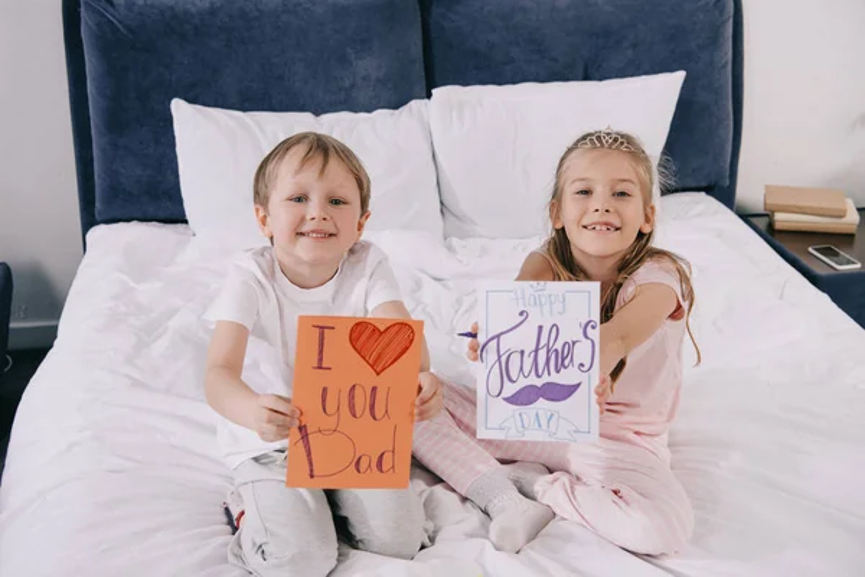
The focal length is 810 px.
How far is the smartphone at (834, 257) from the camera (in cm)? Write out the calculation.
Edges: (807, 248), (861, 267)
True size across the line of sight ≈ 14.5 cm
Size in pixels = √((861 - 807)² + (267 - 248)²) = 57 px
Distance = focal length × true size / size in pixels = 810 × 14.5 / 57 = 206.1 cm
